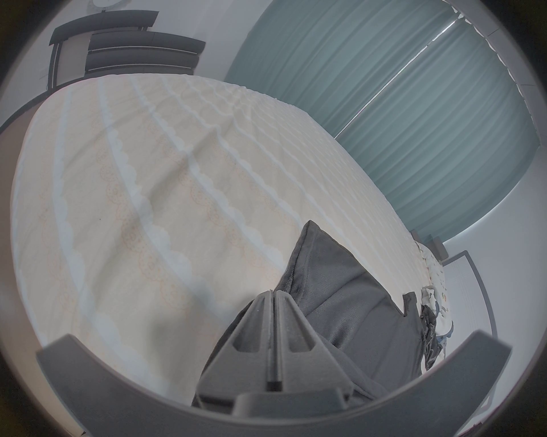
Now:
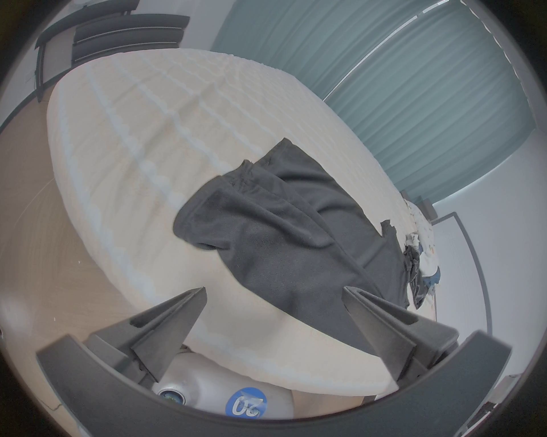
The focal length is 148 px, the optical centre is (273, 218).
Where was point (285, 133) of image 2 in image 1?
[309, 206]
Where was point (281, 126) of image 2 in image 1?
[304, 195]
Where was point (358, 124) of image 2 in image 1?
[370, 162]
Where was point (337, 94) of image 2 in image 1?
[350, 130]
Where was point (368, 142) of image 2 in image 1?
[380, 180]
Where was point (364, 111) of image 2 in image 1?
[376, 149]
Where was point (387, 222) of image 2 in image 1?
[410, 295]
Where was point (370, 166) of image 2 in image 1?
[388, 215]
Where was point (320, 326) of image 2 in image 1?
out of view
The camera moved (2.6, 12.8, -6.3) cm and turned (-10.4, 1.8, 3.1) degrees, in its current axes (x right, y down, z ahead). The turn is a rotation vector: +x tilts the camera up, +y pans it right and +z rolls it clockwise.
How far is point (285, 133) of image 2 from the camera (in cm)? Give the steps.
Same point in image 1: (309, 206)
Lens distortion: too large to triangulate
Depth ~ 31.6 cm
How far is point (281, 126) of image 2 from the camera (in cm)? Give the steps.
Same point in image 1: (304, 195)
Lens distortion: too large to triangulate
Depth ~ 32.3 cm
